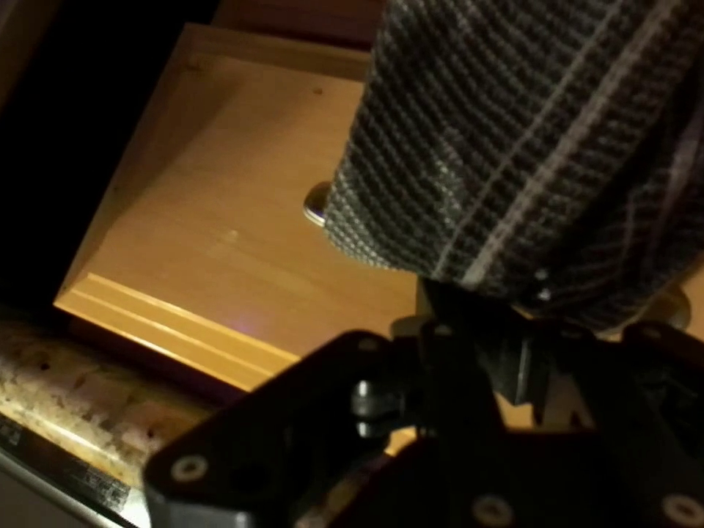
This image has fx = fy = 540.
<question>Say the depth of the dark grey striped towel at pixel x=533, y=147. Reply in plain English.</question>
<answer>The camera is 5.0 inches from the dark grey striped towel at pixel x=533, y=147.</answer>
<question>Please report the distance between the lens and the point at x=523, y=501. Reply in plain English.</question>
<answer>It's about 2.8 inches away.</answer>
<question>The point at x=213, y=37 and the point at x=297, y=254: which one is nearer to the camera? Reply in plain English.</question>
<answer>The point at x=297, y=254 is the nearer one.</answer>
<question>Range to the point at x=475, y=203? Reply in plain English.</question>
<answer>The point at x=475, y=203 sits about 5.3 inches away.</answer>
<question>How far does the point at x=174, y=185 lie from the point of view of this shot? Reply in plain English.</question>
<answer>8.2 inches from the camera.</answer>
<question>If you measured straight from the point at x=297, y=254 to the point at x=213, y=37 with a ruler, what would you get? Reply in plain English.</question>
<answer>4.2 inches or so.</answer>
